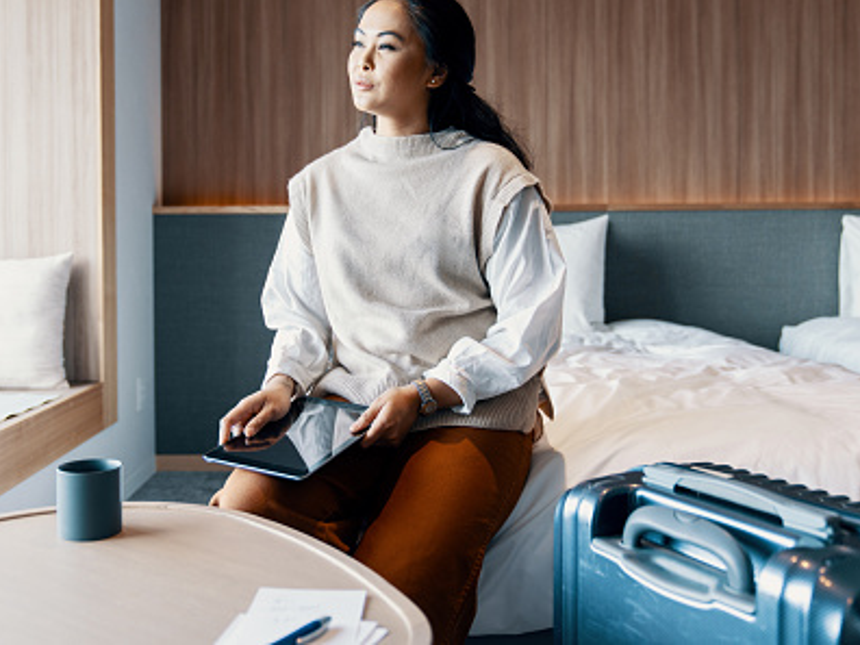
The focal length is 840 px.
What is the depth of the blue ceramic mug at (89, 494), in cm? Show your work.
Edge pixels: (89, 458), (89, 542)
Physical size ≈ 9.6 cm
Size in the image = 542 − 458 = 84 px
Depth = focal length × physical size / size in the image = 840 × 9.6 / 84 = 96.0 cm
